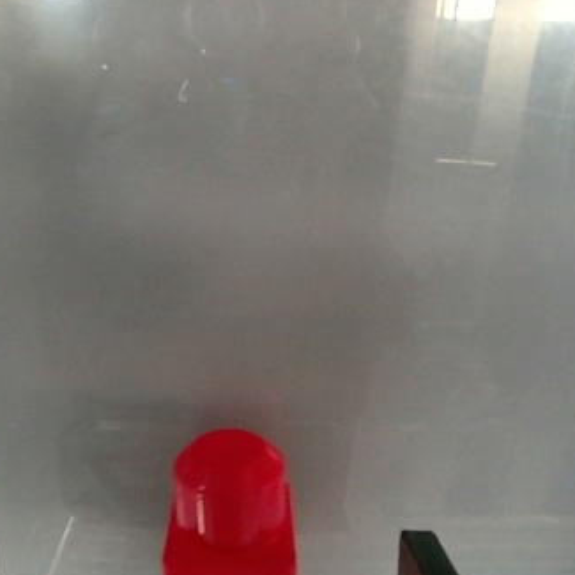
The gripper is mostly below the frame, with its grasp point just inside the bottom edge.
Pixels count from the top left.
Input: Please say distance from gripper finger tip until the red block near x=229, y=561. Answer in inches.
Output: 0.5 inches
